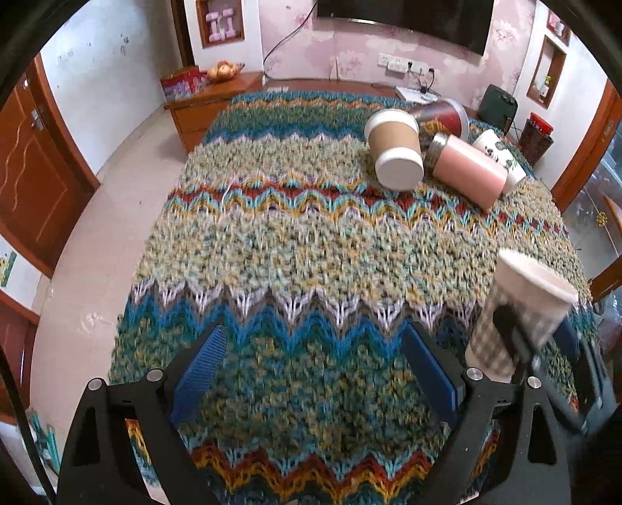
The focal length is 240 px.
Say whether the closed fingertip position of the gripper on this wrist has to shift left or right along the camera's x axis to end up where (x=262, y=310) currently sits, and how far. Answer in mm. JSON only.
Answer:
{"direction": "left", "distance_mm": 41}

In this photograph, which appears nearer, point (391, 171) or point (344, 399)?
point (344, 399)

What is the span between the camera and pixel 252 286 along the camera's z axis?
0.203 metres

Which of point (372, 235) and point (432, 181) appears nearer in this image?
point (372, 235)

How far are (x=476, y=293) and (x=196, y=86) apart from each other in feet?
4.680

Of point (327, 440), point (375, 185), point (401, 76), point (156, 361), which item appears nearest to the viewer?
point (327, 440)

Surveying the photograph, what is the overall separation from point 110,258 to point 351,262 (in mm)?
1371

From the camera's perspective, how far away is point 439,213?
0.245 meters

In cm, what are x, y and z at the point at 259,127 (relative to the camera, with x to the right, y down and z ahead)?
(-8.4, -21.1, 33.6)

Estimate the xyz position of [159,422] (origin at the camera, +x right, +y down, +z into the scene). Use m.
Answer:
(-0.045, 0.049, 0.048)

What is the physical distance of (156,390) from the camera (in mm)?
61

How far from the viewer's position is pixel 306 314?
0.191 m

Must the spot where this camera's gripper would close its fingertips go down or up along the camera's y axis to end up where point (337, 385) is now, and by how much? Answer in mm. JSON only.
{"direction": "down", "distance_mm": 60}

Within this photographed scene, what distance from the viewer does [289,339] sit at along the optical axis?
0.180m

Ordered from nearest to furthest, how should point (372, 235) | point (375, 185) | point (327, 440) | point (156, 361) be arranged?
point (327, 440) → point (156, 361) → point (372, 235) → point (375, 185)

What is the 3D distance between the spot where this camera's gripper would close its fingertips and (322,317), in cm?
6.1

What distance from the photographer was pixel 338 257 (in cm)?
21.5

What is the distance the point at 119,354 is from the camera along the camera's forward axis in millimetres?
163

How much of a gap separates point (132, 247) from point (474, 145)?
1.410 metres

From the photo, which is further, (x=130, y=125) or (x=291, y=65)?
(x=130, y=125)

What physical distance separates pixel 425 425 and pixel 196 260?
25.3cm

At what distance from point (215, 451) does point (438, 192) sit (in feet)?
1.146

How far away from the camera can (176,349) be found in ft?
0.565

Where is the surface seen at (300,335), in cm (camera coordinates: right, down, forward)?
(-0.9, 6.0, 18.2)

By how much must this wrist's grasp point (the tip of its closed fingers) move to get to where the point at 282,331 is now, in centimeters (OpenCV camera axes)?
(-2.3, 2.3, 5.3)

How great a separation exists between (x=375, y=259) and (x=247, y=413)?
17.1cm

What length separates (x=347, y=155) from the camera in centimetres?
29.3
